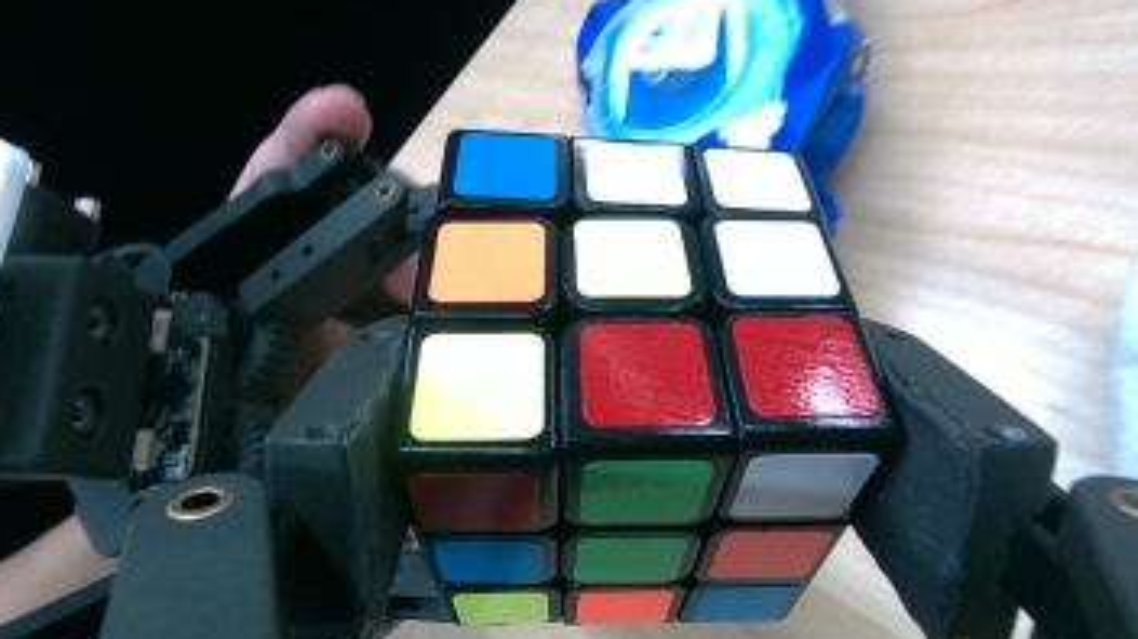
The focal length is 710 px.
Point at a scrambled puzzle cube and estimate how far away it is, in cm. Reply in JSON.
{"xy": [650, 436], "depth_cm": 7.8}
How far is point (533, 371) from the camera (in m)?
0.084
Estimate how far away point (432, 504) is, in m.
0.082
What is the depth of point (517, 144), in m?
0.117
